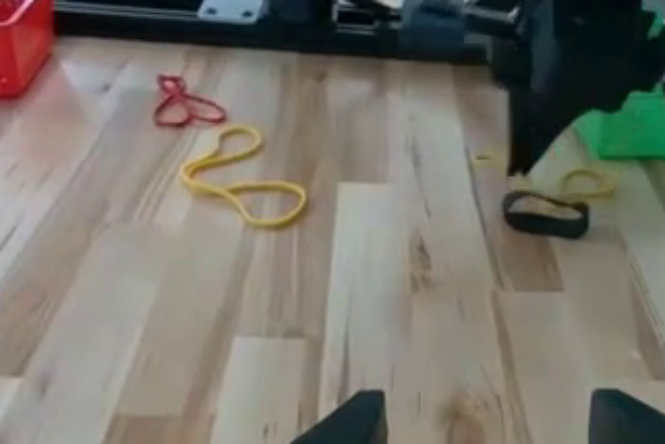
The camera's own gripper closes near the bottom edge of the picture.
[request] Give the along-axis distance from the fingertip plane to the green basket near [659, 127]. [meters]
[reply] Approx. 0.401 meters.
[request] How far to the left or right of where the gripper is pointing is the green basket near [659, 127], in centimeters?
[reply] 15.0 centimeters to the right, approximately.
